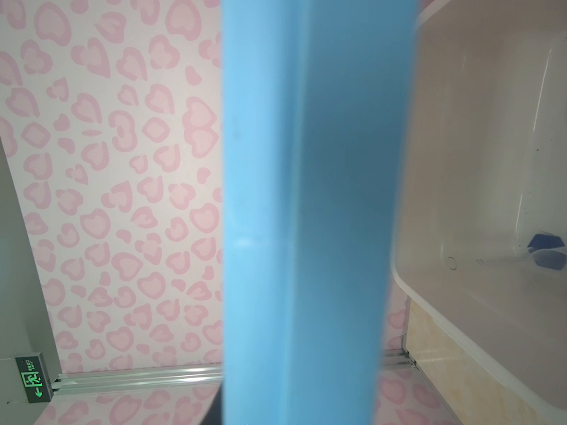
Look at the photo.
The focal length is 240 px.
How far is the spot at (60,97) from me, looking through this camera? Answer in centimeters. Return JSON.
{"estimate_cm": 47.9}
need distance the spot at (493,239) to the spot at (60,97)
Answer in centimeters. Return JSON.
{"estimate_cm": 83.6}
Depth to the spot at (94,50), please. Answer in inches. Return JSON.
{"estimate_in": 18.3}
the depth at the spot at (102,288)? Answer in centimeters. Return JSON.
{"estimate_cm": 58.1}
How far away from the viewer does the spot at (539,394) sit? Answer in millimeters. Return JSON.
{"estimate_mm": 190}
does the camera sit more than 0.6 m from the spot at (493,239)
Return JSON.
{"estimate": false}
